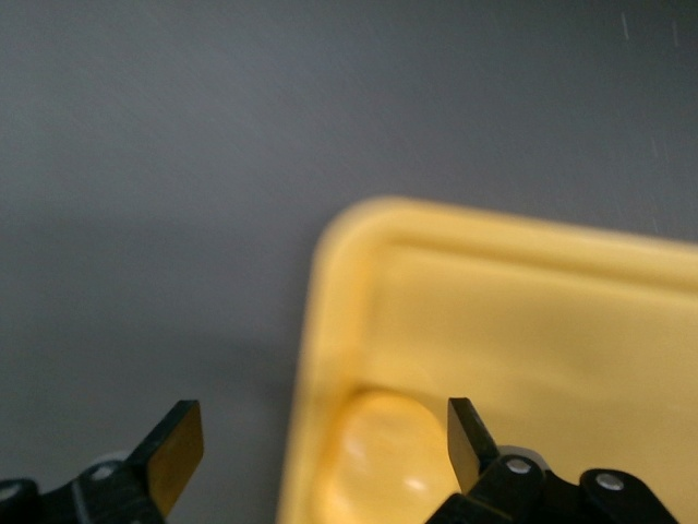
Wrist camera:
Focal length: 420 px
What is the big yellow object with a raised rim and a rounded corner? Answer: It is a yellow plastic tray.
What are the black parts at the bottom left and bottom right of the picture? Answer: The gripper's fingers
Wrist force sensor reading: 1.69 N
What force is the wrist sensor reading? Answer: The wrist force sensor reads 1.69 N.
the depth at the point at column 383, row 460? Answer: The camera is 201 millimeters from the point at column 383, row 460.
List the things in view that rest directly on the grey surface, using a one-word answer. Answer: Tray
